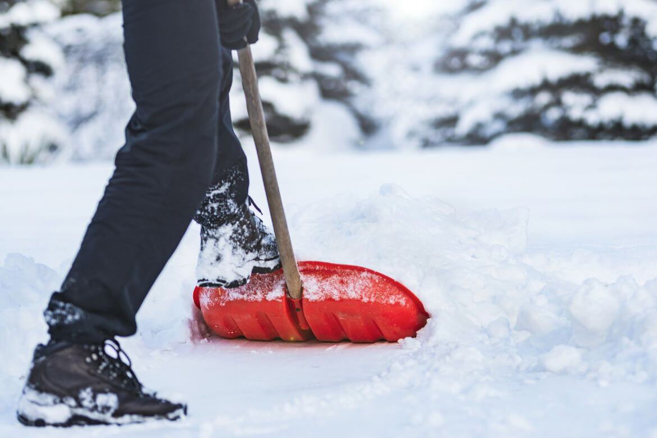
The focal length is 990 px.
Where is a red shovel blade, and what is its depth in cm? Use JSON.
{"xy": [322, 306], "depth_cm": 219.5}
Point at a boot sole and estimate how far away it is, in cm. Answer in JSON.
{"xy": [81, 415], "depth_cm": 174.0}
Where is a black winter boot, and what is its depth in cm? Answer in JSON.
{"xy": [88, 388], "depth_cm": 173.9}
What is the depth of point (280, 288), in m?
2.235
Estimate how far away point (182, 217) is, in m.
1.785
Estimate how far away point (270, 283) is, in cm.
225.6
